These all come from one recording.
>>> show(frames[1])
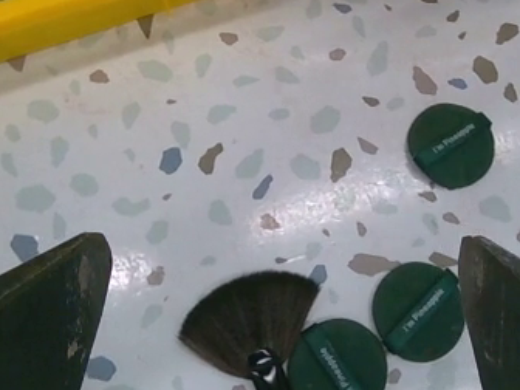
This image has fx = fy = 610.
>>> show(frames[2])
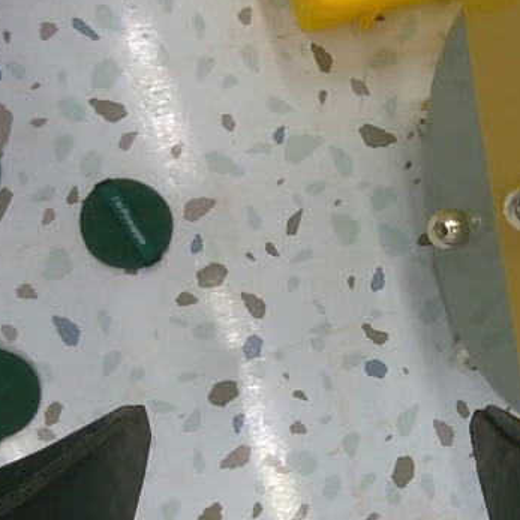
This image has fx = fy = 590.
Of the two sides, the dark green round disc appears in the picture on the left.
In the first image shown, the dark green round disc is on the right.
